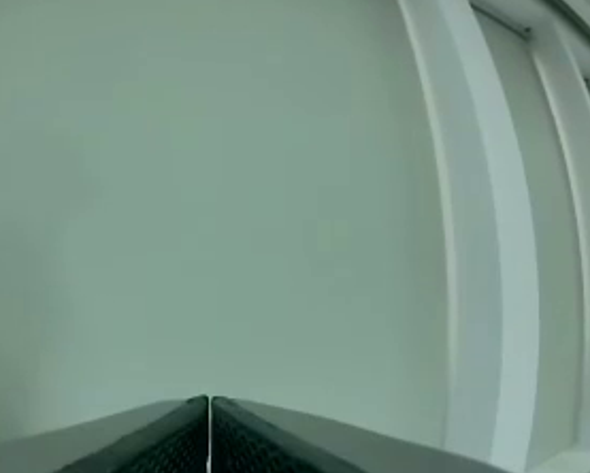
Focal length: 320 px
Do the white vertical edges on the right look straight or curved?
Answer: They look curved, bowing outward toward the right.
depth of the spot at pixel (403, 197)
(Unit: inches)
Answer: about 36.9 inches
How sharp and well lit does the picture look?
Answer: It is rather soft and dim, with a greenish tint.
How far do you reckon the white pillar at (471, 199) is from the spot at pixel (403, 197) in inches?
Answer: about 8.0 inches
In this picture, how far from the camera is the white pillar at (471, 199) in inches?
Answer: about 36.3 inches
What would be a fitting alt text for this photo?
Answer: A gripper's dark textured fingertips point toward a plain pale green-grey wall with white trim on the right.
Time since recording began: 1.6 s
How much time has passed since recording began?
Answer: 1.6 seconds have passed since recording began.
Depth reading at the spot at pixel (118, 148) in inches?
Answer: about 25.1 inches
